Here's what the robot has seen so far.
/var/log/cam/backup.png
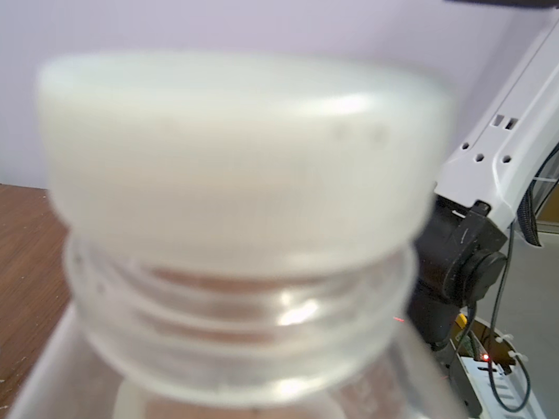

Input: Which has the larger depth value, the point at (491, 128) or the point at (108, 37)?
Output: the point at (108, 37)
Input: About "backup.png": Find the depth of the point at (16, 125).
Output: 0.572 metres
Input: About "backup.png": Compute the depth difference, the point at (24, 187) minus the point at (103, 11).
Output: 0.082 metres
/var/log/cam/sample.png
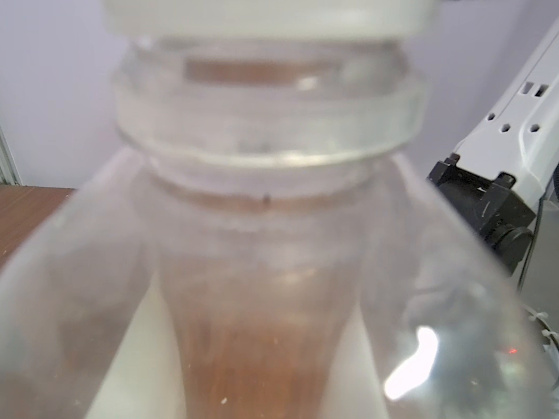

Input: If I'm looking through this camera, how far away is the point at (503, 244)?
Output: 0.313 metres
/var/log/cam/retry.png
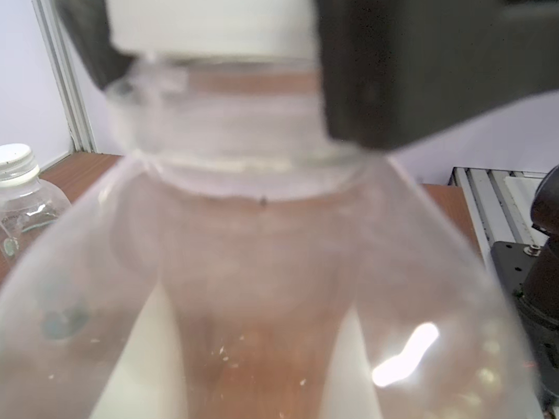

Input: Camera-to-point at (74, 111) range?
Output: 0.647 metres
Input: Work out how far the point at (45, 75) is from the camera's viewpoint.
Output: 0.591 metres
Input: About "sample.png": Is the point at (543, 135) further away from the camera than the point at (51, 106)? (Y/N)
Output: N
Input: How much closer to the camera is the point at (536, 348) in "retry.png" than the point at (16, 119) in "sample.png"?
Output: 0.279 metres
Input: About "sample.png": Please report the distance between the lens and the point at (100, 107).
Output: 0.583 metres
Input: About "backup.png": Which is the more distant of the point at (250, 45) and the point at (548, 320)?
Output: the point at (250, 45)
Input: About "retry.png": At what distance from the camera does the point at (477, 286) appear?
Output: 0.355 metres
